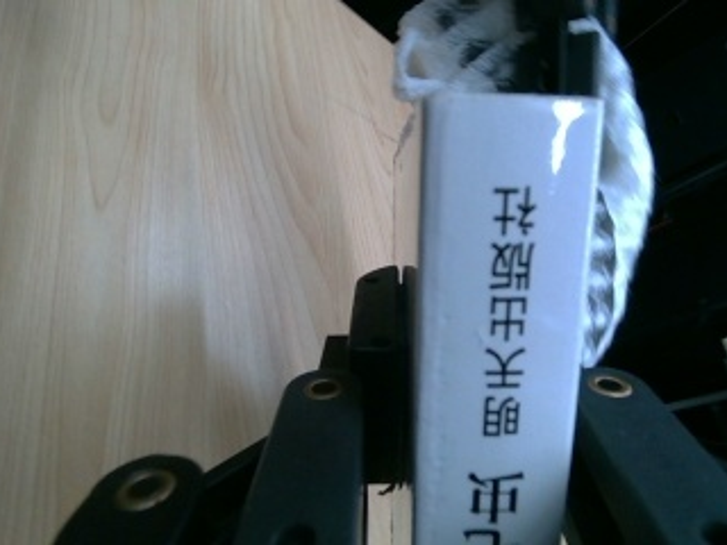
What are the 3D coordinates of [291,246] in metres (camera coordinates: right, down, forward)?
(-0.042, -0.016, 0.299)

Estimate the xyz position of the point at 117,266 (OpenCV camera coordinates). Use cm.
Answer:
(-10.4, -0.2, 21.6)

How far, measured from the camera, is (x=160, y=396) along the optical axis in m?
0.21

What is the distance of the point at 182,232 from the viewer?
0.808ft

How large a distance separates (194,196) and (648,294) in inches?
63.45

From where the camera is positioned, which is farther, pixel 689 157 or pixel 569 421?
pixel 689 157

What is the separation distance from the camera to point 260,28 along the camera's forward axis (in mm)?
366

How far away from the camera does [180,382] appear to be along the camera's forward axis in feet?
0.71

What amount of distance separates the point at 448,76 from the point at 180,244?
154 millimetres

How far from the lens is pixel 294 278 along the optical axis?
290 millimetres

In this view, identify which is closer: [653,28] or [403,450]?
[403,450]

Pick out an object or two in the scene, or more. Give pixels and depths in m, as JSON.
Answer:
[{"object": "book", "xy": [500, 341], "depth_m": 0.056}]

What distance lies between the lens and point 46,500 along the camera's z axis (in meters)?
0.17

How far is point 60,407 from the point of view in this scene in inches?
7.07

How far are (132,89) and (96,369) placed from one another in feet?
0.48

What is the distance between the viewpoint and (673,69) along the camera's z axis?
1254mm

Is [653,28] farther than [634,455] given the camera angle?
Yes

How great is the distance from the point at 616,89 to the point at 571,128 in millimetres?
104
